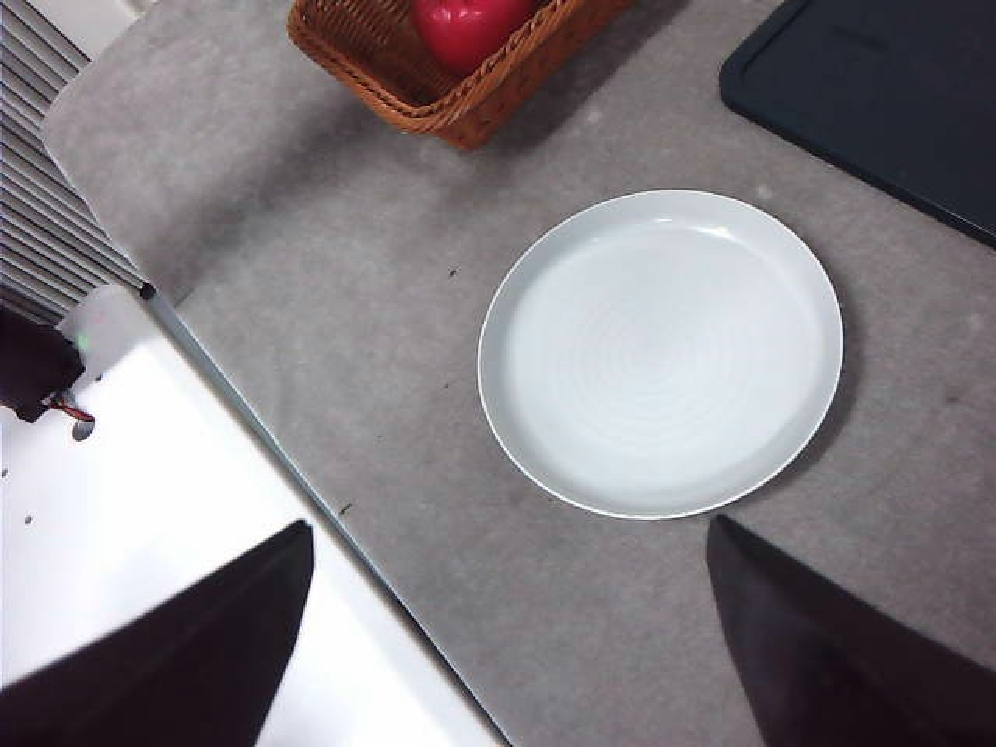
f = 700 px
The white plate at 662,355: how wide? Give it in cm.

18.6cm

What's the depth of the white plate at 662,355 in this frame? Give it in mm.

372mm

